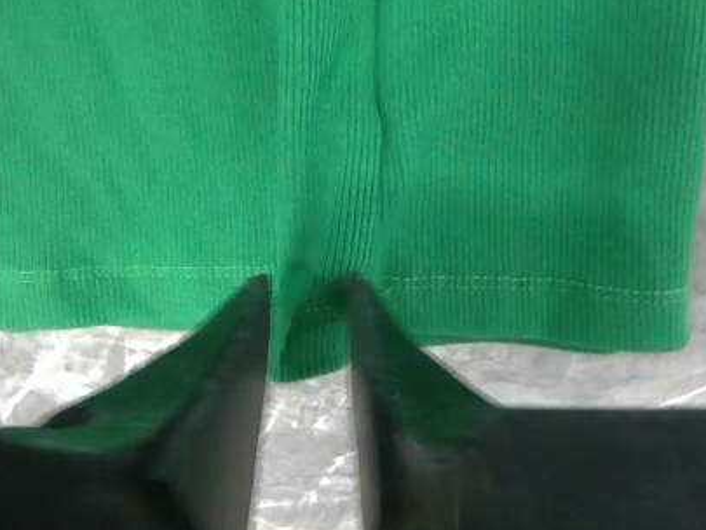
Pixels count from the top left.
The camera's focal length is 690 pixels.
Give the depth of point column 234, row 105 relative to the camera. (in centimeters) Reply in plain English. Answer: The camera sees point column 234, row 105 at a depth of 16.1 cm.
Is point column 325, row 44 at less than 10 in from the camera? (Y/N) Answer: Y.
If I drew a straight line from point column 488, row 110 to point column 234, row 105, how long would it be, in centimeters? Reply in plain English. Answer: distance from point column 488, row 110 to point column 234, row 105 is roughly 6.0 cm
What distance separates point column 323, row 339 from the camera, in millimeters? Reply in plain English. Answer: In camera coordinates, point column 323, row 339 has a depth of 165 mm.
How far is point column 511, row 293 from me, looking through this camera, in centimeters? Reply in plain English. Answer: The camera sees point column 511, row 293 at a depth of 17.0 cm.
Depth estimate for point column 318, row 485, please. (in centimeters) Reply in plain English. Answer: The camera is separated from point column 318, row 485 by 21.9 cm.
